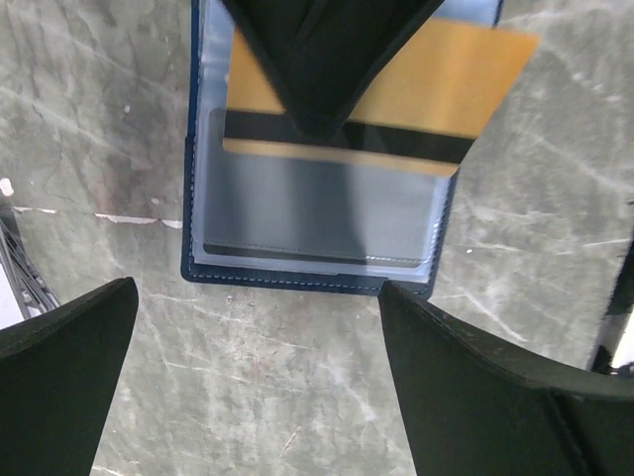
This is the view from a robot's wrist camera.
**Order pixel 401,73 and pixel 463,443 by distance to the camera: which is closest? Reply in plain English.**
Comparing pixel 401,73 and pixel 463,443, the smaller distance from the camera belongs to pixel 463,443.

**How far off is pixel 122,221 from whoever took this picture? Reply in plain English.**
From where the picture was taken, pixel 122,221 is about 16.8 cm away.

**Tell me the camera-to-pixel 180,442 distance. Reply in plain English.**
The estimated depth of pixel 180,442 from the camera is 20.1 cm.

